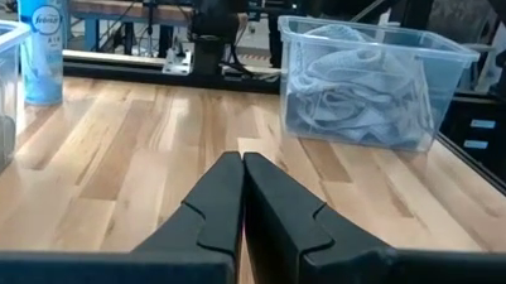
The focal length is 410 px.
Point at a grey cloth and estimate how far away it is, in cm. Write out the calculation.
Location: (358, 102)
Edges: (288, 75), (427, 93)
Span in the image = √((427 − 288)² + (93 − 75)²) = 140 px
Physical span ≈ 18.7 cm
Distance = focal length × physical span / span in the image = 410 × 18.7 / 140 = 54.8 cm
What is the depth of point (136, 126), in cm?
58.4
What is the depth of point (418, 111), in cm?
56.6
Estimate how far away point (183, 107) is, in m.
0.665
